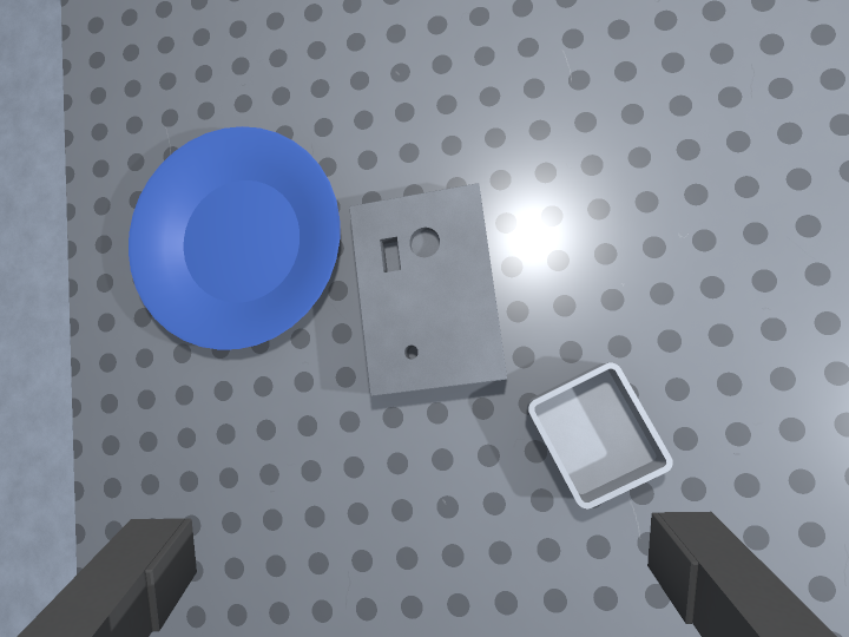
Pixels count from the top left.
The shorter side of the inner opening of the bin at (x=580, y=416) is 6.3 cm.
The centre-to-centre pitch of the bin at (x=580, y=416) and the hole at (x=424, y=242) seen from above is 18.7 cm.
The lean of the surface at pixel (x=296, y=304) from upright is 67°.
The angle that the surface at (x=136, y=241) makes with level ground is 20°.
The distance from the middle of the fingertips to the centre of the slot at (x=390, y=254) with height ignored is 14.0 cm.
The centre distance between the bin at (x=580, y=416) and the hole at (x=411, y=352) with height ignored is 14.5 cm.
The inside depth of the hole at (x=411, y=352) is 1.6 cm.
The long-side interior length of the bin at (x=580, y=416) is 7.4 cm.
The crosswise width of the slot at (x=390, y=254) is 1.4 cm.
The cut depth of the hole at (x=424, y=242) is 0.9 cm.
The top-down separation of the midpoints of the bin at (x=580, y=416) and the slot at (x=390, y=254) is 20.0 cm.
